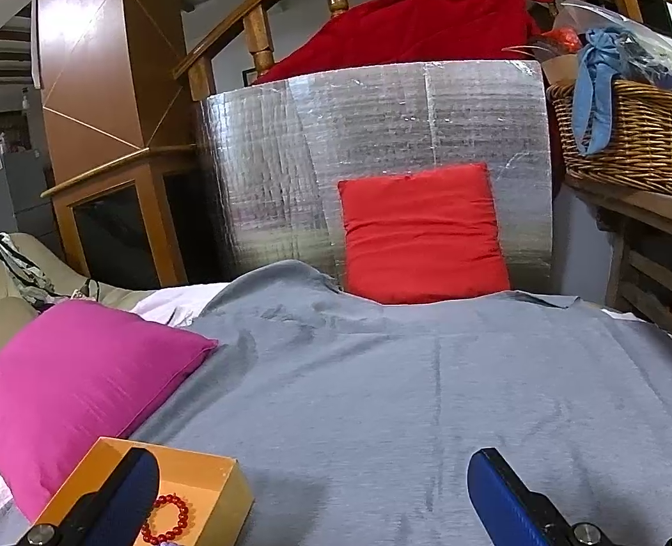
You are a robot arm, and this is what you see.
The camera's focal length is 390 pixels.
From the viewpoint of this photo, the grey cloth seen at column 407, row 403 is 48 centimetres away.
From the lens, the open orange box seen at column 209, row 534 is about 26 centimetres away.
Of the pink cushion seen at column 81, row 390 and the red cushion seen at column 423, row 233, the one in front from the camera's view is the pink cushion.
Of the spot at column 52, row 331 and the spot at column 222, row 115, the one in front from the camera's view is the spot at column 52, row 331.
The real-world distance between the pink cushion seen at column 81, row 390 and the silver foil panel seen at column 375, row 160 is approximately 91 centimetres.
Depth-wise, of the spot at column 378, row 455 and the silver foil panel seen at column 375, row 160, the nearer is the spot at column 378, row 455.
